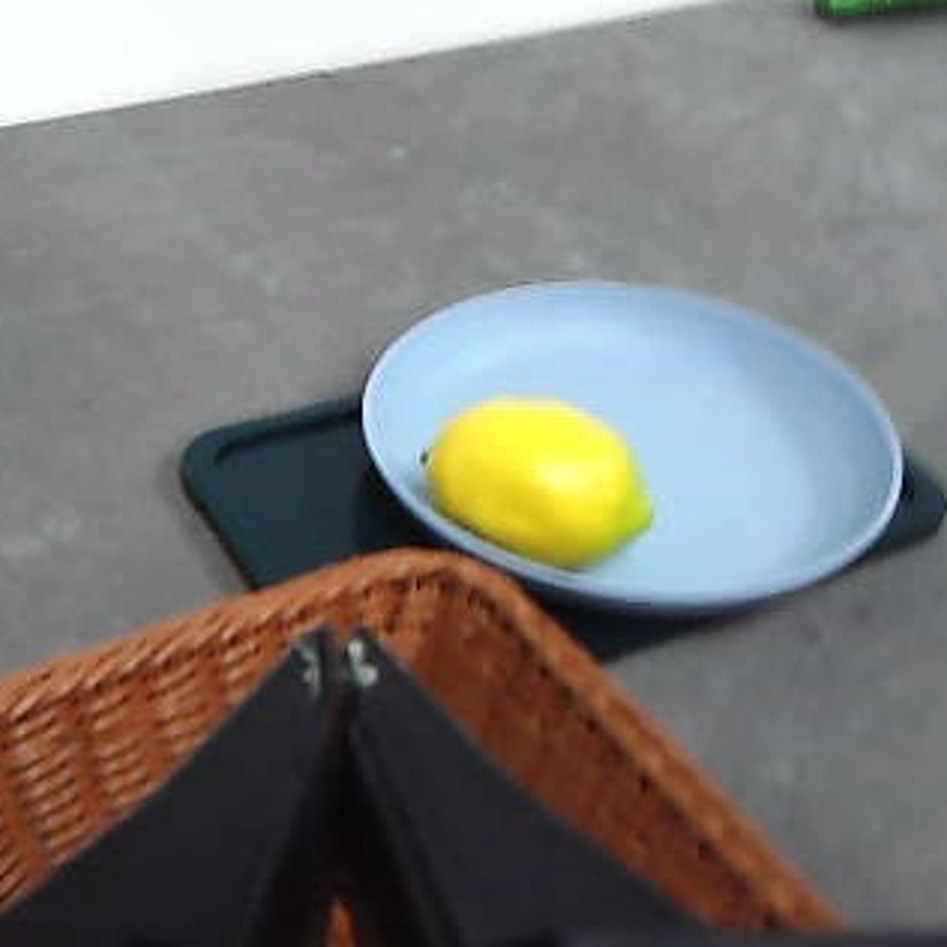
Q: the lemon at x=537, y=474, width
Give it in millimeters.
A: Around 55 millimeters.
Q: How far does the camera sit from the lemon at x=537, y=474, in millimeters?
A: Around 455 millimeters.
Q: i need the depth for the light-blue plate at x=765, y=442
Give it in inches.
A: Around 22.3 inches.
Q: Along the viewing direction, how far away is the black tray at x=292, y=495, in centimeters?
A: Around 52.1 centimeters.
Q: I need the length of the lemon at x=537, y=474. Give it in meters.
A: Around 0.077 meters.
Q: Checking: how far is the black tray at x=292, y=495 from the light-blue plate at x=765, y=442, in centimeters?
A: Around 20.1 centimeters.
